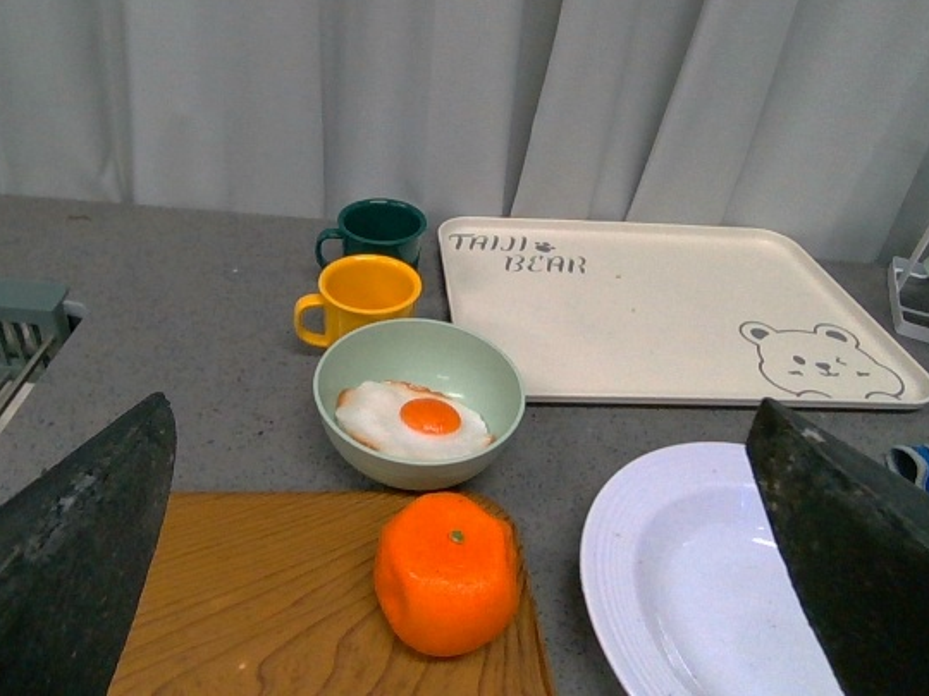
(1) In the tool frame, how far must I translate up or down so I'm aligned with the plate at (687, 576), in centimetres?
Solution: Down 26.9 centimetres
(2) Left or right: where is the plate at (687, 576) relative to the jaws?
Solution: Right
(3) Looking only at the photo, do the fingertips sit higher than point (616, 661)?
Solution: Yes
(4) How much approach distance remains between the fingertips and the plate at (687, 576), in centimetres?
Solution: 17.8 centimetres
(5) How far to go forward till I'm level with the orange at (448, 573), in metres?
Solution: 0.130 metres
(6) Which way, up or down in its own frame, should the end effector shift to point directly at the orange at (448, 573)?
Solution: Down
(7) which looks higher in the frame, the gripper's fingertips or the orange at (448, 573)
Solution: The gripper's fingertips
